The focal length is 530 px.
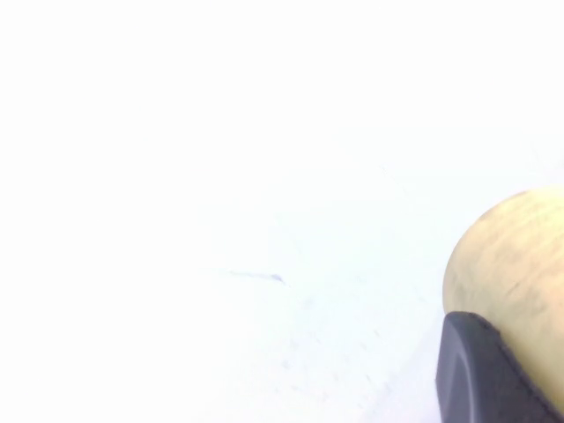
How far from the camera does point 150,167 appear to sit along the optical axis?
58.0 cm

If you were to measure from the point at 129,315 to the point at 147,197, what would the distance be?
12.5 centimetres

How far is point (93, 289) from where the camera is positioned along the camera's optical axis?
55.1 cm

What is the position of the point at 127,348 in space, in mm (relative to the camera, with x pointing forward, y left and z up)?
(549, 160, -134)

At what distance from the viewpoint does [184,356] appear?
559mm

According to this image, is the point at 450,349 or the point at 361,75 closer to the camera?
the point at 450,349

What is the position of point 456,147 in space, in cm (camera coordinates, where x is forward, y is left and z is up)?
(66.5, -21.2, 8.6)

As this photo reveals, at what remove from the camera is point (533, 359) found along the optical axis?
99mm

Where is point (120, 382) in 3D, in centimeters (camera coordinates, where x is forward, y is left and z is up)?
(53.9, 16.4, -16.5)

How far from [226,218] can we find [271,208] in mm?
52

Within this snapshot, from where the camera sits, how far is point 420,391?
24.70 inches

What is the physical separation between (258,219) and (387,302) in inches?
7.07

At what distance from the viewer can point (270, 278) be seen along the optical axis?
1.941ft

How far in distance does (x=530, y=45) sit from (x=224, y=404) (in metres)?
0.570

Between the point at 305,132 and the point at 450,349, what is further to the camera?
the point at 305,132

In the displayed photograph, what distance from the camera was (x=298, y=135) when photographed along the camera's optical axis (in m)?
0.619

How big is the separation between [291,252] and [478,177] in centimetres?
25.9

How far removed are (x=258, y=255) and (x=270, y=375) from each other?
13.0 centimetres

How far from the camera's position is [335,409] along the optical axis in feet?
1.957

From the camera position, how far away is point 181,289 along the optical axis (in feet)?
1.872

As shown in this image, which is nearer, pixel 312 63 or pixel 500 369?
pixel 500 369
